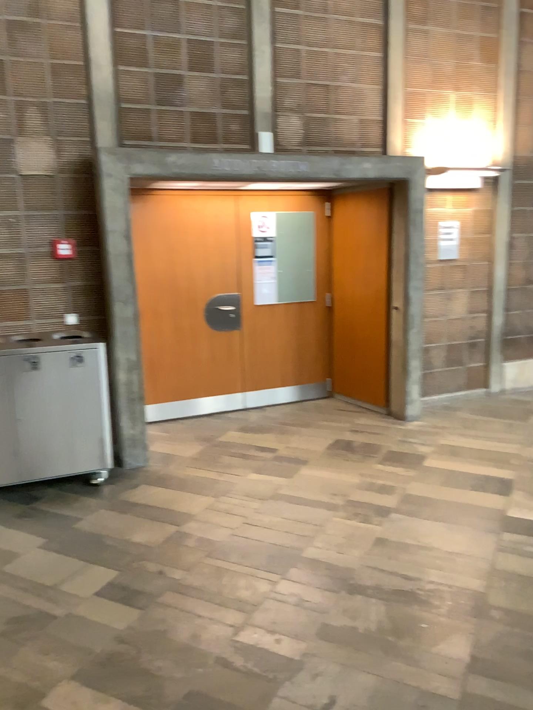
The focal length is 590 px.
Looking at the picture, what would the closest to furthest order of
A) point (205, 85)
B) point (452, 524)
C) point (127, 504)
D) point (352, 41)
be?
point (452, 524) < point (127, 504) < point (205, 85) < point (352, 41)

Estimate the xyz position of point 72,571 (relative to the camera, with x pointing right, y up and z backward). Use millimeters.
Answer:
(-972, -1130, -2965)

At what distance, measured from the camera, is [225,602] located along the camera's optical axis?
2.68 metres

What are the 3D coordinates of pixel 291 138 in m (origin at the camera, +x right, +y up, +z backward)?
(0.21, 1.68, -4.75)

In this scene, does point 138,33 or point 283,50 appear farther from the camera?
point 283,50

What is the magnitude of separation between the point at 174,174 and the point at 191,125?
0.50 meters

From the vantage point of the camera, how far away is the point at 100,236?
4.32 meters

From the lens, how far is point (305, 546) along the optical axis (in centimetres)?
315

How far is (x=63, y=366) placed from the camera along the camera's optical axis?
3.82 metres

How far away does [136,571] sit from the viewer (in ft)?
9.69

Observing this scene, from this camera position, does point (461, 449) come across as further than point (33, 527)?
Yes

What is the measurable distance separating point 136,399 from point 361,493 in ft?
5.61

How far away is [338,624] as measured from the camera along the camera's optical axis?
2.51 metres

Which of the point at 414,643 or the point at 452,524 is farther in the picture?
the point at 452,524

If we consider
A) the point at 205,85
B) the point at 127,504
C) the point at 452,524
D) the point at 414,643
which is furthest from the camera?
the point at 205,85

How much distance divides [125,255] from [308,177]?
61.8 inches

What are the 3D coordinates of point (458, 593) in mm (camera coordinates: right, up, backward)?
(880, -1126, -2689)

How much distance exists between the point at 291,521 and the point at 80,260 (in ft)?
7.86

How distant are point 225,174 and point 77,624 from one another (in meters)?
3.10

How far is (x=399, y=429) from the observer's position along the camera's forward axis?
4977mm

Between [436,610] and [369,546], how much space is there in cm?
59

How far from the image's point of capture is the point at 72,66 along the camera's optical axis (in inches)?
161

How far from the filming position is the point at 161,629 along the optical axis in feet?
8.22
